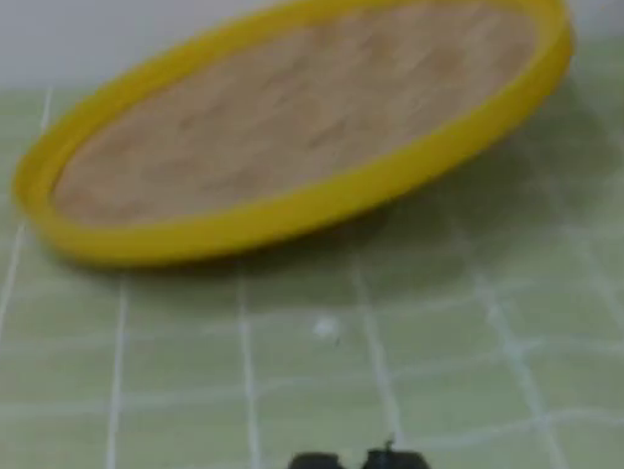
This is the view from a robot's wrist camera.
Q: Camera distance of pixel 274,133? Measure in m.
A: 0.531 m
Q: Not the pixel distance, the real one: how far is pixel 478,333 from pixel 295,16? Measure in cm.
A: 25.9 cm
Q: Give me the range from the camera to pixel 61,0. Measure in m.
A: 0.609 m
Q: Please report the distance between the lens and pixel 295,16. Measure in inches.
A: 23.9 in
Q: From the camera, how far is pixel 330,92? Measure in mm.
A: 546 mm
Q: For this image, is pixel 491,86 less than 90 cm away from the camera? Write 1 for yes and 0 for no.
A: 1
